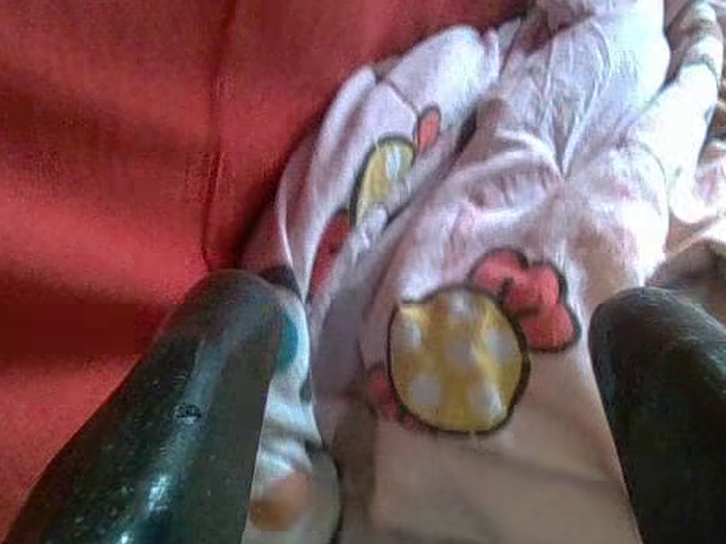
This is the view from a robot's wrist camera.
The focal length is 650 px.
Could you work out the distance between the point near (71, 106) and the point near (514, 264), in millimetres?
Just about 189 millimeters.

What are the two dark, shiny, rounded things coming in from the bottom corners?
The gripper's fingers

Seen from the camera, which is farther off, the point near (71, 106) or the point near (514, 264)?
The point near (514, 264).

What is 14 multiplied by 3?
42

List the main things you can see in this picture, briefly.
Printed pale cloth, red fabric, two gripper fingers

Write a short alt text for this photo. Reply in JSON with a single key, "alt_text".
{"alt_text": "Two dark gripper fingers over a crumpled pale pink printed cloth, next to a red fabric surface."}

Checking: how far is the surface at (233, 356) from my camera right now, in millimetres?
Somewhere near 78 millimeters.

